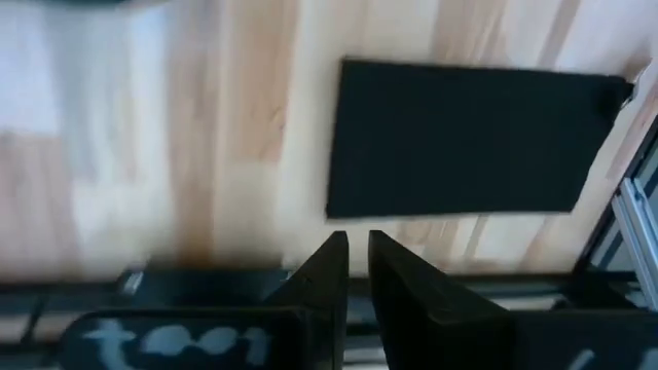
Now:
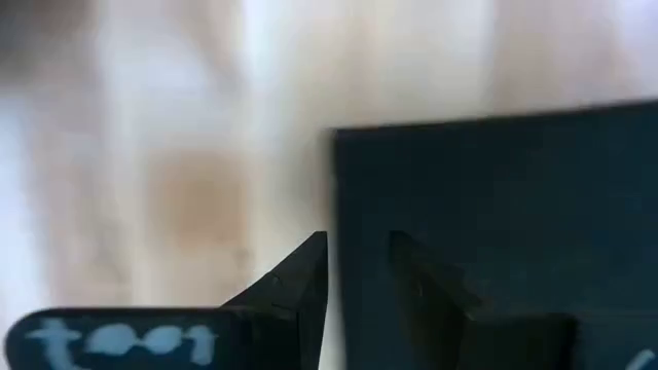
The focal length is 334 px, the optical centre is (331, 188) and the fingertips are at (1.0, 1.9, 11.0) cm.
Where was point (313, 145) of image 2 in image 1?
[329, 66]
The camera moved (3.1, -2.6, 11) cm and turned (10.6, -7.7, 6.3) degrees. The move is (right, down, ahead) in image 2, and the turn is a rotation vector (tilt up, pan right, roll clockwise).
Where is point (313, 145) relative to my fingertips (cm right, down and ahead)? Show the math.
In image 1: (329, 66)
Lens distortion: small
With the camera's turn undone = (329, 66) rotated by (-10.6, 7.7, -6.3) degrees = (364, 130)
Shift in x = 364 - 313 = 51 px
Pixels from centre = 364 - 331 = 33 px
Depth = (focal length * move right - pixels from centre * move ahead) / shift = (334 * 3.1 - 33 * 11) / 51 = (1035.4 - 363) / 51 = 672.4 / 51 = 13.2 cm
Right of the camera = (x - centre x) * depth / focal length = (313 - 331) * 13.2 / 334 = -0.7 cm
Down from the camera = (y - centre y) * depth / focal length = (145 - 188) * 13.2 / 334 = -1.7 cm
From the fingertips = (right, down, depth) - fingertips = (-0.7, -1.7, 13.2) - (1.0, 1.9, 11.0) = (-1.7, -3.6, 2.2) cm
Is that point where the fingertips would close? no
